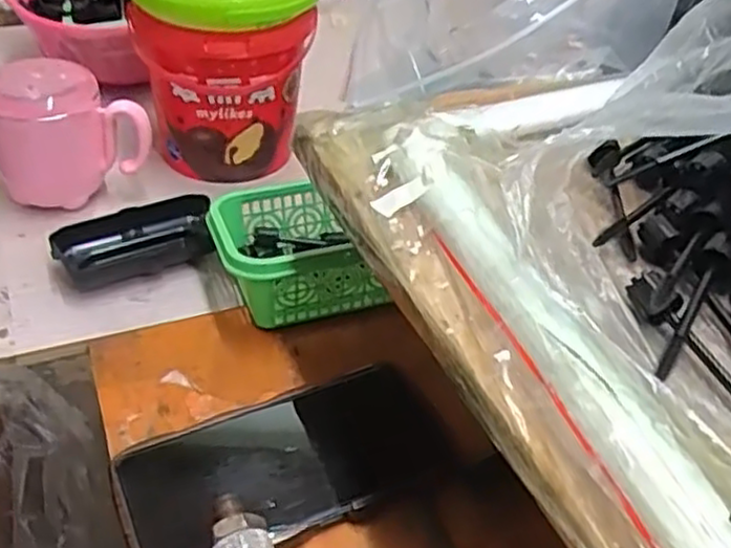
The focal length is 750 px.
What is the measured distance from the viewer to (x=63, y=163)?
1.686 feet

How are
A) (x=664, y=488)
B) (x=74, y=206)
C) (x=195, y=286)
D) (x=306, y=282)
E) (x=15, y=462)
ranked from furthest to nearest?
(x=15, y=462) > (x=74, y=206) > (x=195, y=286) > (x=306, y=282) > (x=664, y=488)

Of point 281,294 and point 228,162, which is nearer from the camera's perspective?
point 281,294

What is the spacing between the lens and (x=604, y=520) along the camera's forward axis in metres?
0.220

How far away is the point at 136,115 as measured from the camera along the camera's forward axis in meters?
0.513

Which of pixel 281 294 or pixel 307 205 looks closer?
pixel 281 294

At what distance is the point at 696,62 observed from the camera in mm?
331

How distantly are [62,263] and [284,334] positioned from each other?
0.155 m

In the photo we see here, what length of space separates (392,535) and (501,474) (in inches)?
2.47

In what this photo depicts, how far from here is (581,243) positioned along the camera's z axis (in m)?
0.305

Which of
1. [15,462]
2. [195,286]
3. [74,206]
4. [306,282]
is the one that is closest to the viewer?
[306,282]

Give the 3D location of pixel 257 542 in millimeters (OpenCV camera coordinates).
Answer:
(-40, 99, 276)

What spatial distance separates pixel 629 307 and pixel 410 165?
114 millimetres

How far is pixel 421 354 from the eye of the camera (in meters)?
0.458

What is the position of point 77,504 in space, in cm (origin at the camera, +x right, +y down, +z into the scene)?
(-26.1, 20.8, 66.3)

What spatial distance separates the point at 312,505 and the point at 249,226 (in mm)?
205

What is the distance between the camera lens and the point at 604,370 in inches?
9.70

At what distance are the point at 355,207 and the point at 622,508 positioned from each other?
0.175 metres

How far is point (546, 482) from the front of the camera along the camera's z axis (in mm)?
235

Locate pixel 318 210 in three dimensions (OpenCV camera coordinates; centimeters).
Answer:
(-3.2, -4.3, 50.9)

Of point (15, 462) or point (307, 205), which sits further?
point (15, 462)

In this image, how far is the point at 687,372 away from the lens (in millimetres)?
271

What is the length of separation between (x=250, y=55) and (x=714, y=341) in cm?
35.1
